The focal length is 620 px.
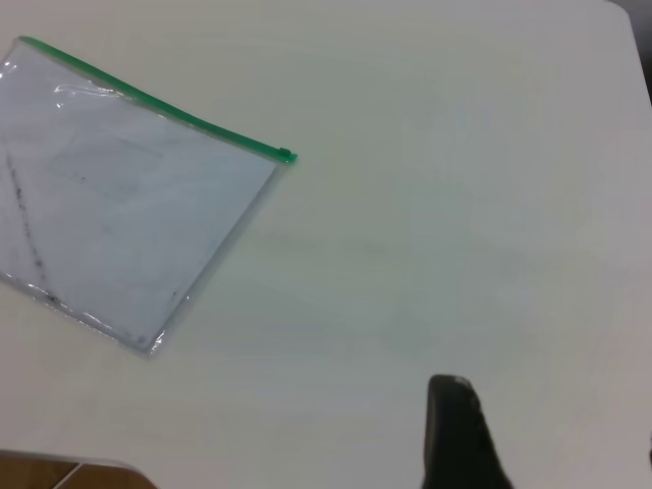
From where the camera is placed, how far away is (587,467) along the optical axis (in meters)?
0.446

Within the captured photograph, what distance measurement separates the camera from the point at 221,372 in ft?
1.589

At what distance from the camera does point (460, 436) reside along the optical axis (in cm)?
9.9

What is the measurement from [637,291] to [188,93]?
1.499 ft

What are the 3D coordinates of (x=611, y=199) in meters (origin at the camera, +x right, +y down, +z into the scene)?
(0.262, -0.046, 0.564)

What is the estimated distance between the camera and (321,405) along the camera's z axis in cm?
47.0

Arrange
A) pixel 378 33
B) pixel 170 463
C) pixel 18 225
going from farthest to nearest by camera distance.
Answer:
1. pixel 378 33
2. pixel 18 225
3. pixel 170 463

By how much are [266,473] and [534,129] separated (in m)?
0.403

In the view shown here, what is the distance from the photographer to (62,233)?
55.0 cm

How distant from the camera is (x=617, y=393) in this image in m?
0.472

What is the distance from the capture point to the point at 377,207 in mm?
561

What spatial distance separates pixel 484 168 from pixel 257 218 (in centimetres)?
21.7

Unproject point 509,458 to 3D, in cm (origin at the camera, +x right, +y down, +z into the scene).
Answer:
(13.6, 15.1, 45.0)

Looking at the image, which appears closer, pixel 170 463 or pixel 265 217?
pixel 170 463

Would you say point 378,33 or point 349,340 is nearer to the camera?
point 349,340

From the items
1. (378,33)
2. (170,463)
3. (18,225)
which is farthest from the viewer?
(378,33)

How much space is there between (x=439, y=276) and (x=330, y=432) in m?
0.160

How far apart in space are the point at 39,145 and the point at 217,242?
21.3cm

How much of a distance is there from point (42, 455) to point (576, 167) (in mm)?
511

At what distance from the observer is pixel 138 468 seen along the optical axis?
44.8 cm

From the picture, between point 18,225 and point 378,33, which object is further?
point 378,33

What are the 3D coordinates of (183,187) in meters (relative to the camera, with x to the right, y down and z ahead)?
(-0.126, -0.057, 0.574)

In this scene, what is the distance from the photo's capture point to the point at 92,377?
0.484m
